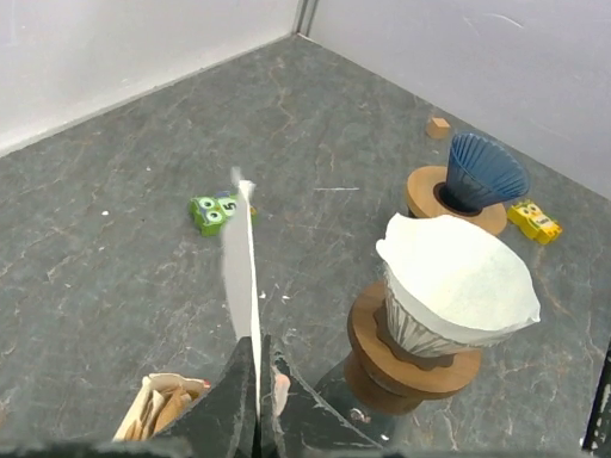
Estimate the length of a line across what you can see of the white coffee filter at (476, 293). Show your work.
True size ~ 10.6 cm
Edges: (380, 240), (531, 323)
Size in the image = sqrt((531 - 380)**2 + (323 - 240)**2) = 172 px
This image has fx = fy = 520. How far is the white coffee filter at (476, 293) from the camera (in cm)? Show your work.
Distance from the camera = focal length * true size / size in the image = 520 * 10.6 / 172 = 32.0 cm
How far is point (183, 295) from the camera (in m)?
0.532
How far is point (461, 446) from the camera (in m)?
0.486
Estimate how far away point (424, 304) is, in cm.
29.6
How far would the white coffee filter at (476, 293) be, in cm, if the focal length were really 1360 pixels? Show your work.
Distance from the camera = focal length * true size / size in the image = 1360 * 10.6 / 172 = 83.8 cm
